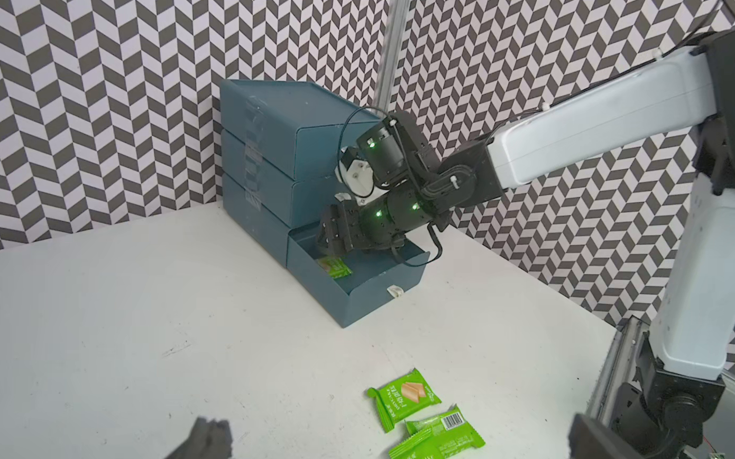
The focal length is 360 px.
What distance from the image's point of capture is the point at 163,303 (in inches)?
19.12

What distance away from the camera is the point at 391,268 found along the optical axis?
55.3 centimetres

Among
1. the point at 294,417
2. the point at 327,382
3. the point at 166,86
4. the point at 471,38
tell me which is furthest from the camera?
the point at 471,38

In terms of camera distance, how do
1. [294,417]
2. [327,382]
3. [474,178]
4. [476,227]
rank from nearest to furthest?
[474,178] → [294,417] → [327,382] → [476,227]

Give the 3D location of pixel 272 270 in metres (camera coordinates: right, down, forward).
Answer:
(-0.152, 0.063, 0.583)

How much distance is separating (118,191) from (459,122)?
2.260 feet

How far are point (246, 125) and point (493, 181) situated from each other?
38.7 cm

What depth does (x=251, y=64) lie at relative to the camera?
656 mm

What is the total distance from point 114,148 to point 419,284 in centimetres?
52.9

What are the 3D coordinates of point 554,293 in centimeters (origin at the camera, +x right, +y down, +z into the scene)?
(37.1, 11.8, 69.4)

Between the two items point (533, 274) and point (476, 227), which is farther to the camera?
point (476, 227)

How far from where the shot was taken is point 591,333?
619 millimetres

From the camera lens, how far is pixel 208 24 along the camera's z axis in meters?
0.571

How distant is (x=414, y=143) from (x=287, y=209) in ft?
0.773

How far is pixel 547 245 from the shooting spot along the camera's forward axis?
76.4cm

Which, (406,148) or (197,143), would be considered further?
(197,143)

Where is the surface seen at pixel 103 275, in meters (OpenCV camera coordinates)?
(-0.363, 0.060, 0.505)

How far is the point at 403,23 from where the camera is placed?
2.811ft

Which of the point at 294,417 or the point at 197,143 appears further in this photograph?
the point at 197,143

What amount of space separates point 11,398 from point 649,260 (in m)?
0.922

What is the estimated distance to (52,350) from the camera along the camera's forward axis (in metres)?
0.408

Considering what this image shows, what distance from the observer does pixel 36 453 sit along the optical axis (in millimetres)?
330

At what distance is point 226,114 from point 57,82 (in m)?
0.206
